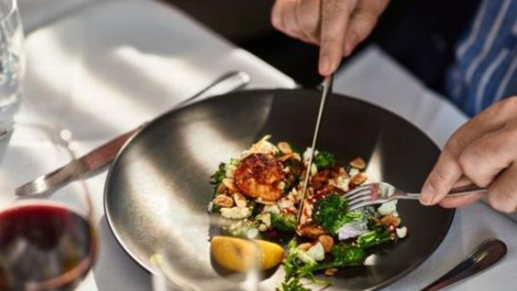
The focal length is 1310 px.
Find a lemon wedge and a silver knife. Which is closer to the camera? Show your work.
Lemon wedge: pixel (245, 253), depth ≈ 99.6 cm
Silver knife: pixel (118, 143), depth ≈ 113.3 cm
Compare the depths: 99.6 < 113.3
Answer: lemon wedge
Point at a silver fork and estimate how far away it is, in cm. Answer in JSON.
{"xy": [392, 193], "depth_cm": 104.6}
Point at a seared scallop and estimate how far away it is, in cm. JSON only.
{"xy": [260, 177], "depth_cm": 105.8}
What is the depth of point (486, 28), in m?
1.378
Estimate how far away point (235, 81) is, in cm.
121.0
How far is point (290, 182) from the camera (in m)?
1.081
